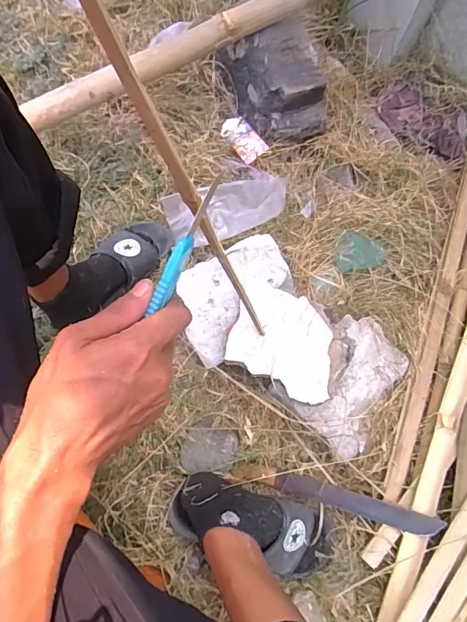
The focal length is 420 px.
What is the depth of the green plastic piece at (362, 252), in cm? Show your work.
Opposite edges: (334, 254), (385, 254)
Physical size ≈ 9.0 cm
Size in the image = 385 - 334 = 51 px
Depth = focal length · physical size / size in the image = 420 · 9.0 / 51 = 74.1 cm
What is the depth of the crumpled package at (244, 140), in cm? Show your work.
Opposite edges: (226, 119), (258, 157)
Physical size ≈ 9.4 cm
Size in the image = √((258 - 226)² + (157 - 119)²) = 50 px
Depth = focal length · physical size / size in the image = 420 · 9.4 / 50 = 79.0 cm
